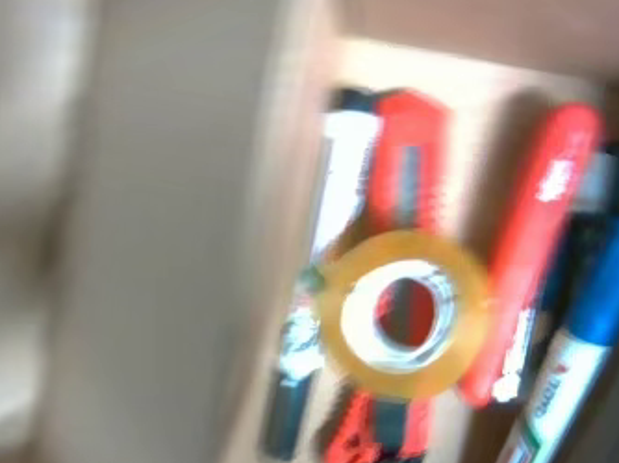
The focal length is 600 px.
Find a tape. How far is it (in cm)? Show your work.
Location: (404, 373)
Edges: (402, 232), (402, 399)
Size in pixels = 399 − 232 = 167 px
Actual size ≈ 5.5 cm
Depth = focal length × actual size ÷ size in pixels = 600 × 5.5 ÷ 167 = 19.8 cm
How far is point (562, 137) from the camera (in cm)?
18.8
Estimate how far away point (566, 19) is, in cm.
15.3
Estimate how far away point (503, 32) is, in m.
0.173
